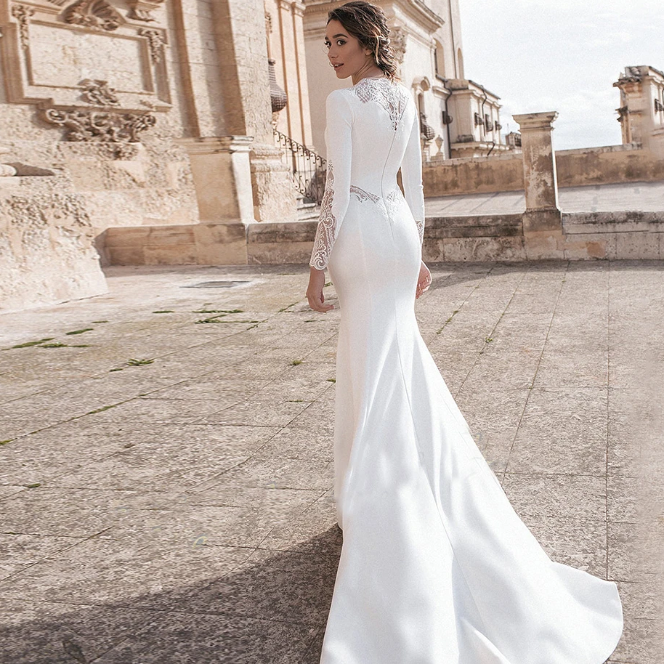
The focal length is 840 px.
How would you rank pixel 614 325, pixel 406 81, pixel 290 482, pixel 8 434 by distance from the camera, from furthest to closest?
pixel 406 81, pixel 614 325, pixel 8 434, pixel 290 482

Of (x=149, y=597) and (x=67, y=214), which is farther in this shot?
(x=67, y=214)

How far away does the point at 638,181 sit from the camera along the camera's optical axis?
62.1ft

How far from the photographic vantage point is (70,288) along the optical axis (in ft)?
30.8

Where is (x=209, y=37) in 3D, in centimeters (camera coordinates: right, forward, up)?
(-225, 1540, 541)

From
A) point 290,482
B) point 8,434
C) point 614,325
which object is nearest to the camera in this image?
point 290,482

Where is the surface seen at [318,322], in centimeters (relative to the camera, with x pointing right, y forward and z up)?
(-12, 717, 8)

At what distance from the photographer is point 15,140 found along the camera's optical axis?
12.0 metres

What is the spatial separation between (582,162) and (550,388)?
16293 millimetres

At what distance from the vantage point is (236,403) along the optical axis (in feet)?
15.6

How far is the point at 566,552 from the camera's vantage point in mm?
2712

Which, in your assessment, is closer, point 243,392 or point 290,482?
point 290,482

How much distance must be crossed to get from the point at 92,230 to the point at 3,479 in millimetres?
6315

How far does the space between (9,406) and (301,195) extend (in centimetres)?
1590

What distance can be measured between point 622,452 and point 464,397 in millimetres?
1191

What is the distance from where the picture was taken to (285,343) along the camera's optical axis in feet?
21.0

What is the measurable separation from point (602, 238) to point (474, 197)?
1023cm

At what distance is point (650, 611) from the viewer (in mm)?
2324

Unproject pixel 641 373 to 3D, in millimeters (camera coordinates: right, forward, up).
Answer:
(1790, 4861, -238)

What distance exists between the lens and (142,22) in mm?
14060

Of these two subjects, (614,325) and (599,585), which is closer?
(599,585)

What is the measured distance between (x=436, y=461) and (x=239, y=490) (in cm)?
127

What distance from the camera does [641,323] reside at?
20.2ft
